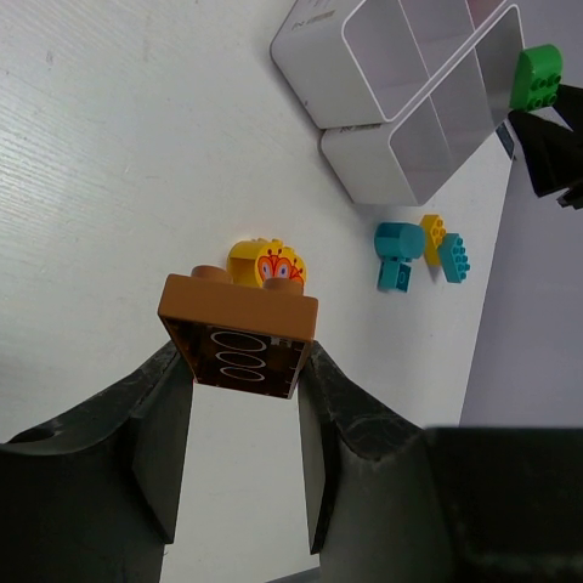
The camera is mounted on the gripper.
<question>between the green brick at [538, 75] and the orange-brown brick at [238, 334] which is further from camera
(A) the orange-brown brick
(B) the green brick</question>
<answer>(B) the green brick</answer>
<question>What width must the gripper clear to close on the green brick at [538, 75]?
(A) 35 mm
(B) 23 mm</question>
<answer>(A) 35 mm</answer>
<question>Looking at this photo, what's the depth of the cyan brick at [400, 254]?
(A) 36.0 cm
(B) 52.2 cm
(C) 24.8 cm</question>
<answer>(B) 52.2 cm</answer>
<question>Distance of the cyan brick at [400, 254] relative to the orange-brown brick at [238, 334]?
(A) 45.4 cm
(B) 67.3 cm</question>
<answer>(A) 45.4 cm</answer>
